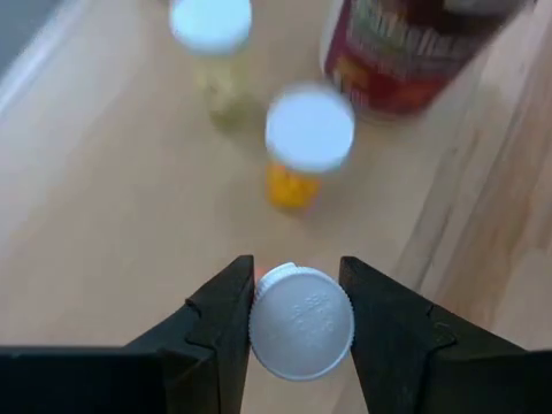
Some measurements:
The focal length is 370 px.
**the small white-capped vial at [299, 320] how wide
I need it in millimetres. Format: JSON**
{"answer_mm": 23}

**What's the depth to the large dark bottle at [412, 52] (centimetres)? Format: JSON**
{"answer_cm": 12.2}

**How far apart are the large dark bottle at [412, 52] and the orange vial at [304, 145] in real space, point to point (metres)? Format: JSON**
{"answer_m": 0.056}

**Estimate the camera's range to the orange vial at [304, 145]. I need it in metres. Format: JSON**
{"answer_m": 0.099}

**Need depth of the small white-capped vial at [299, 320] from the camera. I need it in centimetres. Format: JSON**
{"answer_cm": 8.1}

